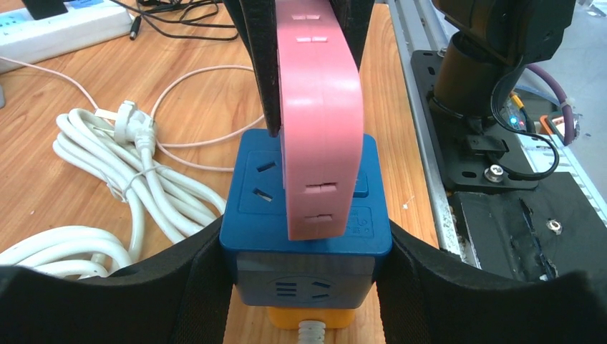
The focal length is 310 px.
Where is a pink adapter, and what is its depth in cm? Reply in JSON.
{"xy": [321, 93], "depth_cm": 6.2}
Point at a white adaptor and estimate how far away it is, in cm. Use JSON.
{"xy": [95, 21], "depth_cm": 35.5}
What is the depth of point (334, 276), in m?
0.111
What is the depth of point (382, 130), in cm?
28.0
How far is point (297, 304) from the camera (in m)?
0.131
